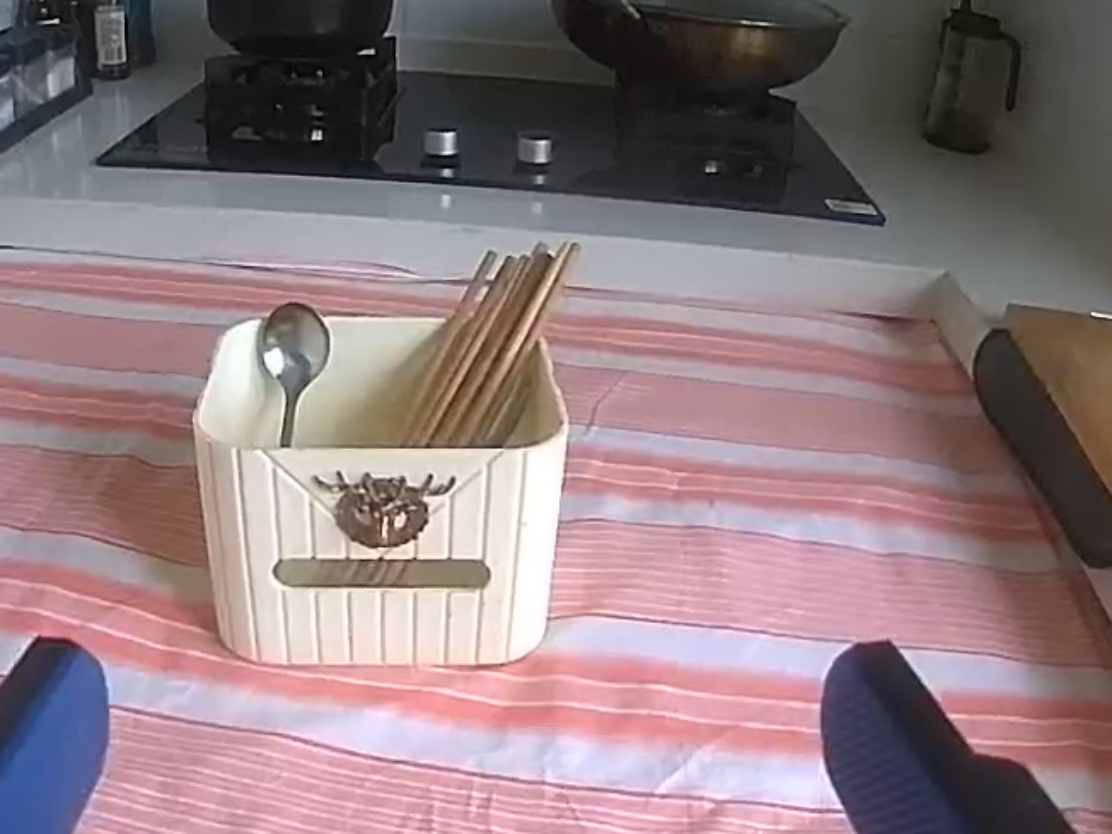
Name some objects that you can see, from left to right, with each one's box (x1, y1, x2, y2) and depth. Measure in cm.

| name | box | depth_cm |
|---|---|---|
| white plastic basket | [194, 317, 568, 667] | 45.5 |
| metal spoon | [258, 302, 331, 447] | 53.3 |
| wooden chopstick | [449, 242, 578, 447] | 52.8 |

